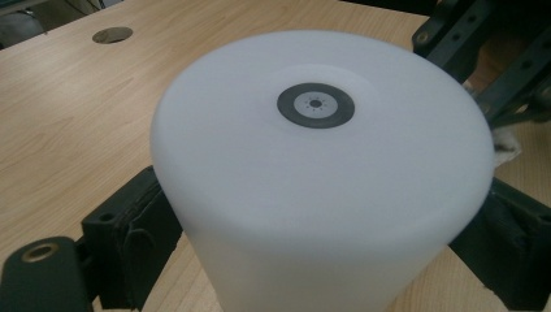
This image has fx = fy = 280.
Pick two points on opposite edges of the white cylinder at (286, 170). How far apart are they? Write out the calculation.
Physical size ~ 6.5 cm
Edges: (155, 170), (493, 170)
Size in the image = 493 - 155 = 338 px
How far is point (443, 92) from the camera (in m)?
0.06
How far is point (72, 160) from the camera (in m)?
0.21
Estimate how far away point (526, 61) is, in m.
0.11
